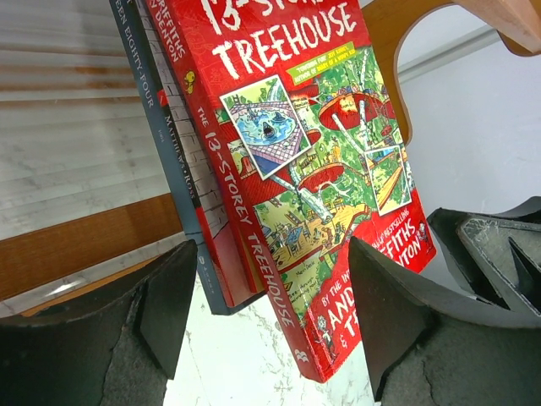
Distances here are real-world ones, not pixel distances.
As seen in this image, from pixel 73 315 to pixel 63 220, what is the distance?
0.23 metres

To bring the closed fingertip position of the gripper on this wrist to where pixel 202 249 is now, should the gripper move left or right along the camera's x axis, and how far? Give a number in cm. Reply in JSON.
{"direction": "left", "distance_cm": 3.2}

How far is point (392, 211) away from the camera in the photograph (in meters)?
0.20

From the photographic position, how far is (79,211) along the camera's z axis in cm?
26.9

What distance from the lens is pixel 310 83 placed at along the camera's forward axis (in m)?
0.17

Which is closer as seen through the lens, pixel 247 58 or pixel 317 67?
pixel 247 58

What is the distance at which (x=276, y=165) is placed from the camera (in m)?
0.15

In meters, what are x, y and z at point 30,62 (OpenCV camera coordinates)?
(-0.190, -0.110, 0.253)

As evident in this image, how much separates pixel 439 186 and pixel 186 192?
660 millimetres

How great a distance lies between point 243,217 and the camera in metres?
0.14

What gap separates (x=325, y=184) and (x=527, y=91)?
1.946ft

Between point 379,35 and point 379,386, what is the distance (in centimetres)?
33.1

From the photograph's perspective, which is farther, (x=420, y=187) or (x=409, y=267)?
(x=420, y=187)

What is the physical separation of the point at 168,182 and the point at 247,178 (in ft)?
0.14

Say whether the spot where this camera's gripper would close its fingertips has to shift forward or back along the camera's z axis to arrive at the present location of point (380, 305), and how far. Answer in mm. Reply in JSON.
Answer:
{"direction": "back", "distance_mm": 48}

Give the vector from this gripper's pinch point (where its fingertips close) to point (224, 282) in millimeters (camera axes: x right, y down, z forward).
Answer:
(-21, 17, 0)

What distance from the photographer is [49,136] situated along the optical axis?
0.26m

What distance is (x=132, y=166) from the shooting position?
0.31 m

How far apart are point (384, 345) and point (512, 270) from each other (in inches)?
6.35

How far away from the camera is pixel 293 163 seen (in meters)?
0.15

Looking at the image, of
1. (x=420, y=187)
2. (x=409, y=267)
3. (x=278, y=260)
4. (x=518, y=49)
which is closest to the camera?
(x=278, y=260)

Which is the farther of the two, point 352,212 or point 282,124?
point 352,212

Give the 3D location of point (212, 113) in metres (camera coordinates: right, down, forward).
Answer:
(-0.025, -0.036, 0.131)

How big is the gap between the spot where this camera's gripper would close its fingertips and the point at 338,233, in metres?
0.04

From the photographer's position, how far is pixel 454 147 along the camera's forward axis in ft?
2.14

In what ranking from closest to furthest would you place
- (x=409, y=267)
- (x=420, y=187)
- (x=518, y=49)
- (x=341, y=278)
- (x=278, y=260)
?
(x=278, y=260) → (x=341, y=278) → (x=409, y=267) → (x=518, y=49) → (x=420, y=187)

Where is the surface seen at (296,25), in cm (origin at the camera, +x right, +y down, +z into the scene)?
(1.0, -8.9, 16.3)
